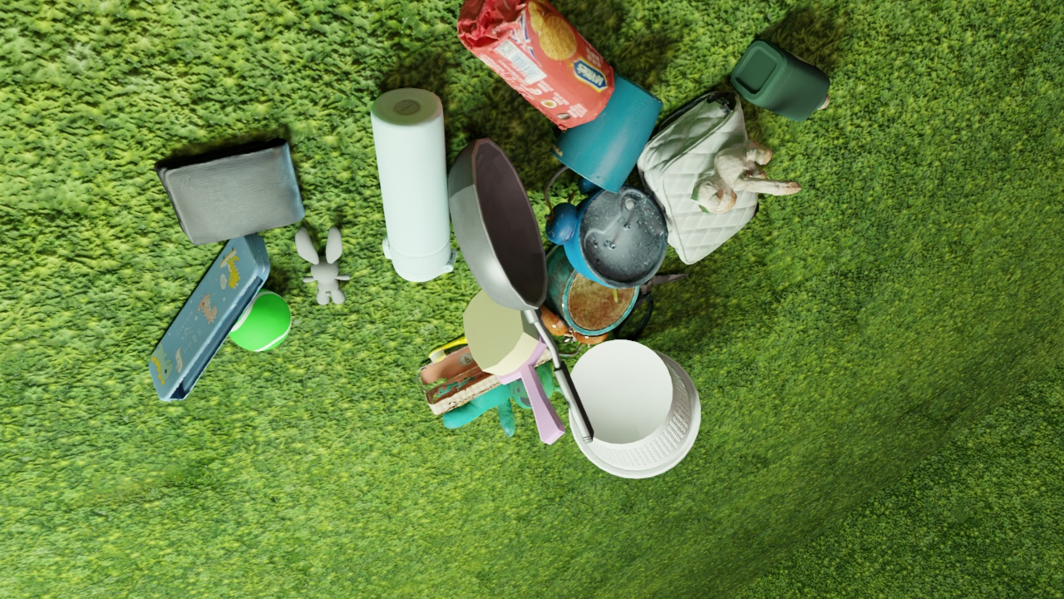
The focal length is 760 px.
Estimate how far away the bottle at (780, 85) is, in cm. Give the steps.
Edge pixels: (738, 60), (823, 105)
Real size across the line of sight ≈ 10.9 cm
Size in pixels = √((823 - 738)² + (105 - 60)²) = 96 px
Distance from the camera = focal length · real size / size in pixels = 760 · 10.9 / 96 = 86.3 cm
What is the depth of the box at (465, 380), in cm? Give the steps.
Edge pixels: (430, 409), (497, 375)
Real size across the line of sight ≈ 9.8 cm
Size in pixels = √((497 - 430)² + (409 - 375)²) = 75 px
Distance from the camera = focal length · real size / size in pixels = 760 · 9.8 / 75 = 99.3 cm
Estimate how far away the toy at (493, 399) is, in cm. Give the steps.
Edge pixels: (447, 428), (553, 375)
Real size across the line of sight ≈ 16.7 cm
Size in pixels = √((553 - 447)² + (428 - 375)²) = 119 px
Distance from the camera = focal length · real size / size in pixels = 760 · 16.7 / 119 = 106.7 cm
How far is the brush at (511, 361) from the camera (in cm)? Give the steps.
Edge pixels: (463, 313), (563, 433)
Real size across the line of sight ≈ 18.2 cm
Size in pixels = √((563 - 463)² + (433 - 313)²) = 156 px
Distance from the camera = focal length · real size / size in pixels = 760 · 18.2 / 156 = 88.7 cm
